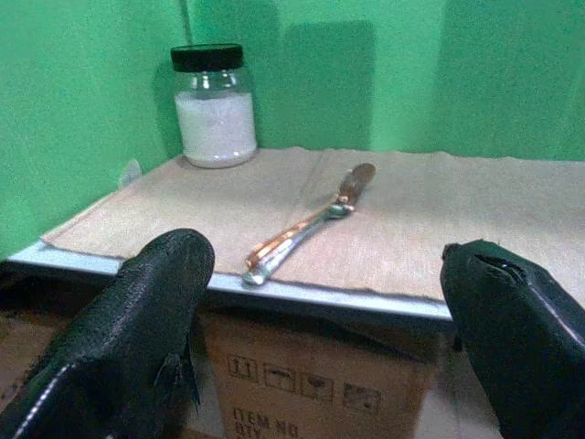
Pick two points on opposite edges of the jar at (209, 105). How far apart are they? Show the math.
Real size ≈ 10.3 cm
Endpoints: (176, 109), (251, 102)
Size in pixels = √((251 − 176)² + (109 − 102)²) = 75 px
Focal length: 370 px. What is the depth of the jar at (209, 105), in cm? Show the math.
Distance from the camera = focal length × real size ÷ size in pixels = 370 × 10.3 ÷ 75 = 50.8 cm
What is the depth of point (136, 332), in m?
0.063
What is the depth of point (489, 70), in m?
0.470
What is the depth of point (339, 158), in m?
0.532
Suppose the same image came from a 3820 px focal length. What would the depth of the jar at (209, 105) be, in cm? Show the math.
Distance from the camera = focal length × real size ÷ size in pixels = 3820 × 10.3 ÷ 75 = 524.6 cm
